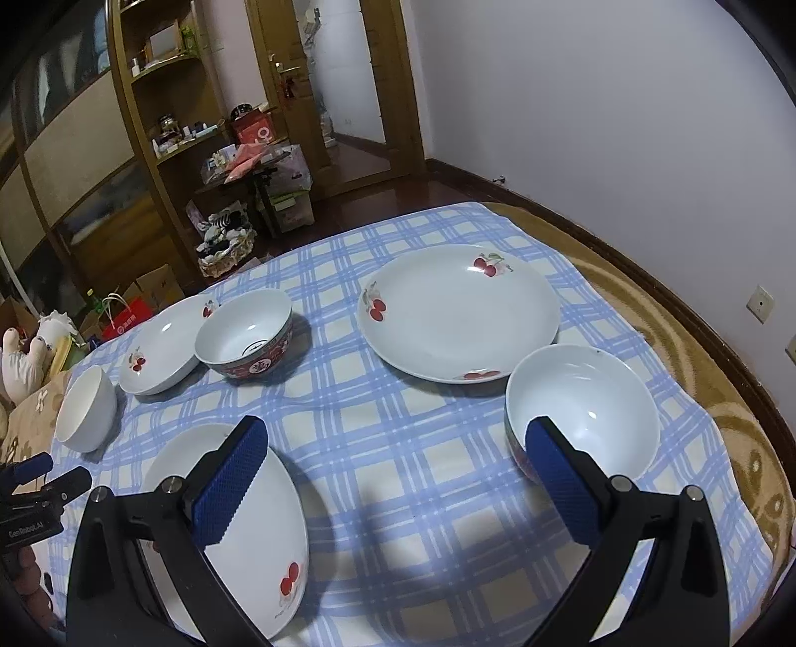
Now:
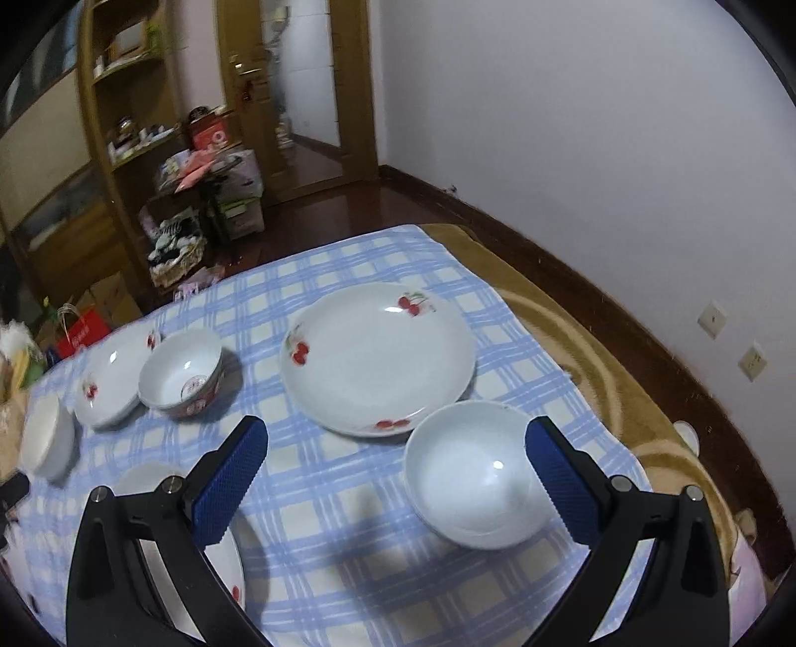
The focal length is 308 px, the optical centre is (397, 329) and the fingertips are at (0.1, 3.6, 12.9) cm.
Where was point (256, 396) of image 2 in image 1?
[328, 355]
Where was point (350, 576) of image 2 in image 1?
[436, 545]
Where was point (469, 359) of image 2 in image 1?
[553, 314]
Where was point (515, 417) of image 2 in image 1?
[610, 362]
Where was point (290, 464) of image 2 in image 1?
[369, 420]
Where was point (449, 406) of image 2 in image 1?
[545, 348]
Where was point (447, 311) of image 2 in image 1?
[525, 270]
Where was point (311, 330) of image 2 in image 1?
[386, 289]
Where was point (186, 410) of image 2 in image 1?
[249, 369]
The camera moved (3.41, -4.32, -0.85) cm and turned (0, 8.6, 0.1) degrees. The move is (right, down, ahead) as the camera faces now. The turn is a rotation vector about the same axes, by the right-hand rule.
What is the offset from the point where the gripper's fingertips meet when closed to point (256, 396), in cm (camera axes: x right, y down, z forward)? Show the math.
Same point in image 1: (328, 355)
Lens distortion: too large to triangulate
Estimated depth ≈ 28.3 cm
Right of the camera ≈ -14.2 cm
Down from the camera ≈ 6.7 cm
Offset = (right, down, depth) − fingertips = (-14.2, 6.7, 28.3) − (0.1, 3.6, 12.9) = (-14.3, 3.1, 15.4) cm
Between the fingers? no
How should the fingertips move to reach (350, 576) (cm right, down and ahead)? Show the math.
Same point in image 1: (436, 545)
Lens distortion: too large to triangulate
Estimated depth ≈ 16.6 cm
Right of the camera ≈ -3.3 cm
Down from the camera ≈ 17.7 cm
Offset = (right, down, depth) − fingertips = (-3.3, 17.7, 16.6) − (0.1, 3.6, 12.9) = (-3.4, 14.1, 3.7) cm
Between the fingers? no
